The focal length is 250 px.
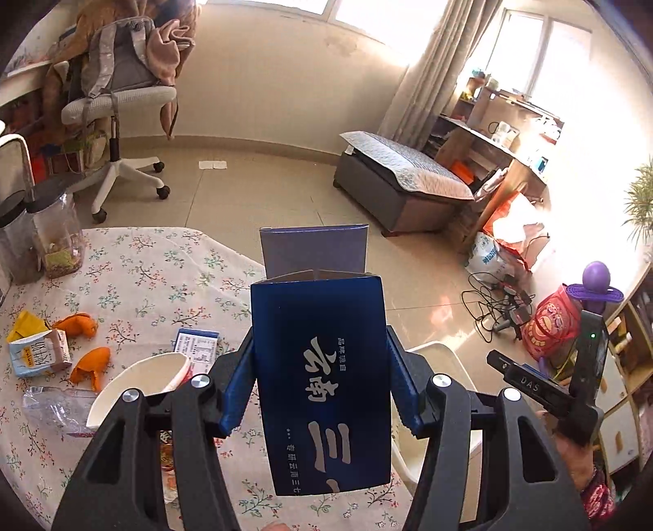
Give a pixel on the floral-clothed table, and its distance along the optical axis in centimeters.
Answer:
[135,266], 35.6 centimeters

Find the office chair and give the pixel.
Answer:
(118,102)

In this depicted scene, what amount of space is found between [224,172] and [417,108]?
1310 millimetres

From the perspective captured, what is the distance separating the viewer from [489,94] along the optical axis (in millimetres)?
1306

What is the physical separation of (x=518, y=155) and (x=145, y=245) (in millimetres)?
2039

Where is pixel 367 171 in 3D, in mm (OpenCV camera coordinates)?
(241, -518, 1232)

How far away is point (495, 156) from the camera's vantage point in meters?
1.37

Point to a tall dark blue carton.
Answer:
[323, 368]

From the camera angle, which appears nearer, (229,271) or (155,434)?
(155,434)

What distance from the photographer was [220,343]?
0.32 meters

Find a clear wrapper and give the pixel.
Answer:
(53, 404)

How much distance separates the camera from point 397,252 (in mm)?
1158

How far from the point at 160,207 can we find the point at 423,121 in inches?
66.90

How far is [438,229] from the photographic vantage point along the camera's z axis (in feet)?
4.72

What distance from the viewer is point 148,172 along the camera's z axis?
1.05 meters

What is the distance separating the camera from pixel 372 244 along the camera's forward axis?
3.754 ft

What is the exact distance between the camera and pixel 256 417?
258mm

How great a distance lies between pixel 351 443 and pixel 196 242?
46.8 centimetres

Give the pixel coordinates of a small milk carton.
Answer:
[39,353]

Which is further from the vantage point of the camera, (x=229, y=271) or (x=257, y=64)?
(x=257, y=64)

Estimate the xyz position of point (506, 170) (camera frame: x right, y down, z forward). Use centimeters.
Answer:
(100.8, -54.6, 102.2)

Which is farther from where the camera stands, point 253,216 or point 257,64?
point 257,64

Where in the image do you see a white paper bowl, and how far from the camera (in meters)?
(141, 373), 0.194 meters
